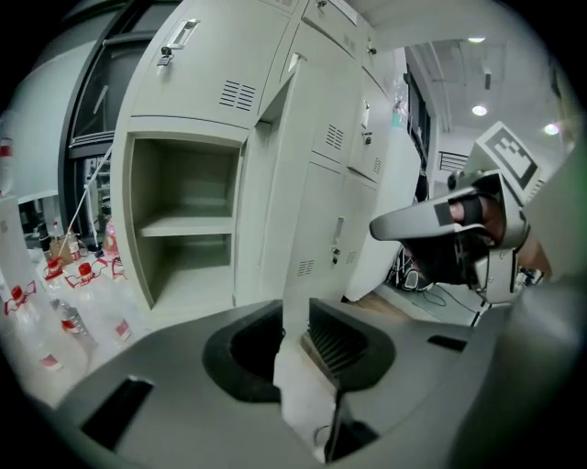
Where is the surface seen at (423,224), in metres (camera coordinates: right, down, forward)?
(0.104, -0.008, 0.088)

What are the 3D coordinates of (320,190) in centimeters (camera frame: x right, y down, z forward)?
(8.0, -13.8, 41.4)

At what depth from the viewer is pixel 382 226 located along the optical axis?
118 mm

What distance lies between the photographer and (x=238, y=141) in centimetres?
25.0

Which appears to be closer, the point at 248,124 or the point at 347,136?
the point at 248,124

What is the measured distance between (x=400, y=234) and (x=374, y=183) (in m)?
0.587

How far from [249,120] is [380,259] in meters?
0.939

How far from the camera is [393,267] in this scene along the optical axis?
3.112 ft

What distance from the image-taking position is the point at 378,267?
0.823 m

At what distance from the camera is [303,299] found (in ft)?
1.877

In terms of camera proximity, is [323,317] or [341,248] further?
[341,248]

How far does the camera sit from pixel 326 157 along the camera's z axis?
14.96 inches

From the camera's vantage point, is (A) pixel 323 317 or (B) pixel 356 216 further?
(B) pixel 356 216

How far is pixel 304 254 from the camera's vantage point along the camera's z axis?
1.558ft

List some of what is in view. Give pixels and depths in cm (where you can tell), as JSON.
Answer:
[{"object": "door panel", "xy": [308, 182], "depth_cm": 38.1}, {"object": "empty shelf", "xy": [182, 219]}]

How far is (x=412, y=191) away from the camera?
0.796 meters

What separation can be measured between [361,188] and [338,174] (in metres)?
0.159

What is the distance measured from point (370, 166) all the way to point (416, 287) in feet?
3.266
